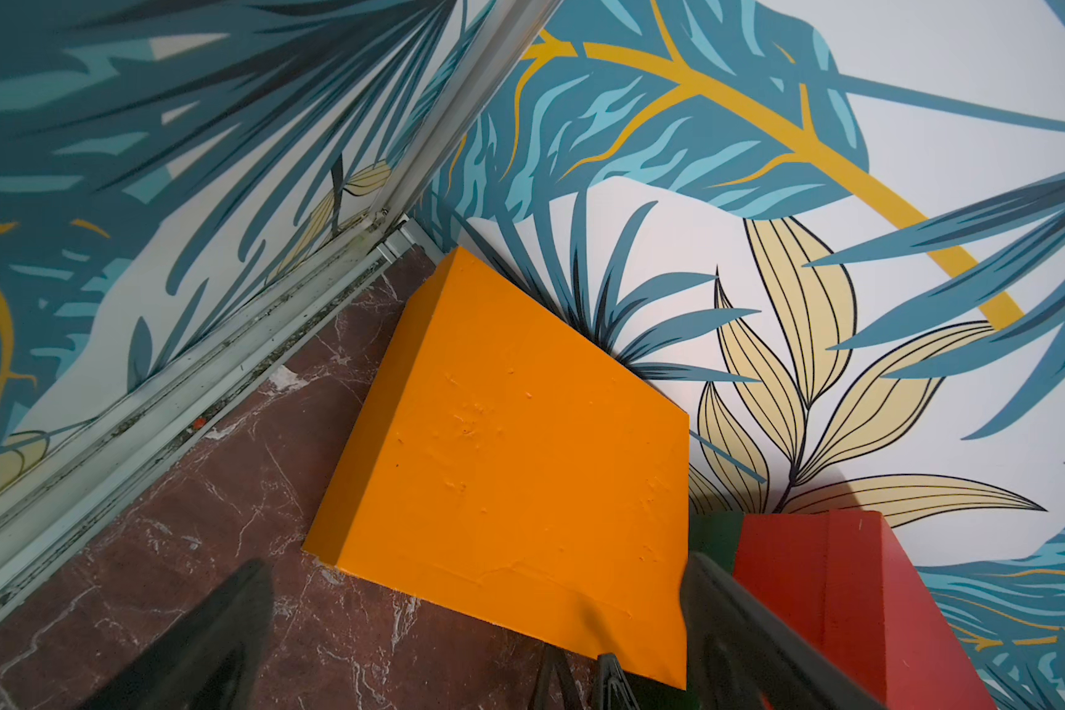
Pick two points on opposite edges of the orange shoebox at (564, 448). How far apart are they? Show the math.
Physical size ≈ 25.3 cm
Edge pixels: (491, 622), (605, 353)
Size in the image = √((605 − 491)² + (622 − 353)²) = 292 px
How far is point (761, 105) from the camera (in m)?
0.29
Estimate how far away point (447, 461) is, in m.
0.30
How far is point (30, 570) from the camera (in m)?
0.27
